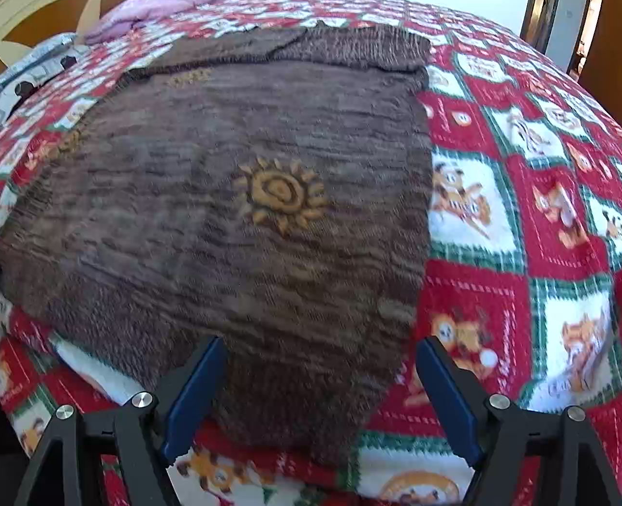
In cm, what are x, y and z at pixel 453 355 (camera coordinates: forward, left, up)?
(12.2, -6.7, -4.8)

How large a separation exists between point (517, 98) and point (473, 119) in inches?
4.96

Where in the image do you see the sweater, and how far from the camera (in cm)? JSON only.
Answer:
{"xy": [239, 217], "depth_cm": 15.7}

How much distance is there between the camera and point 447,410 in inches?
2.95

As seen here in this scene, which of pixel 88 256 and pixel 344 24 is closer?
pixel 88 256

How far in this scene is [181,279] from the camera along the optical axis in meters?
0.14

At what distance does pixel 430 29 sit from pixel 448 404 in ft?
2.23

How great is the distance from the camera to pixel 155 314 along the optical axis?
5.33 inches

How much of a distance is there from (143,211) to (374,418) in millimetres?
177

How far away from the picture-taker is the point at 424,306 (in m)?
0.13

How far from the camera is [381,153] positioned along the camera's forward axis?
7.13 inches

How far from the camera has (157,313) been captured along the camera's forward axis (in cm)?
13.6

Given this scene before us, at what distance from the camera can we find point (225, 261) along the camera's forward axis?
14.4 centimetres

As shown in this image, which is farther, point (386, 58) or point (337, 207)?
point (386, 58)

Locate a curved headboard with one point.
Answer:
[40,18]

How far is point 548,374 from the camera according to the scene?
10.6 cm

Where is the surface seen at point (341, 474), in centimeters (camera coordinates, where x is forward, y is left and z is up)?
(11.0, -1.4, -10.3)

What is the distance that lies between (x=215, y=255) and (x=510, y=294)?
156 mm
